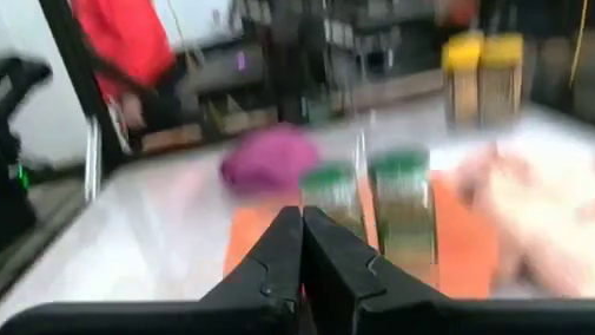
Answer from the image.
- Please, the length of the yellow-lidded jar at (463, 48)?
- approx. 14.4 cm
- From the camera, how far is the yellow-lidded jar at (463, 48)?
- approx. 54.1 cm
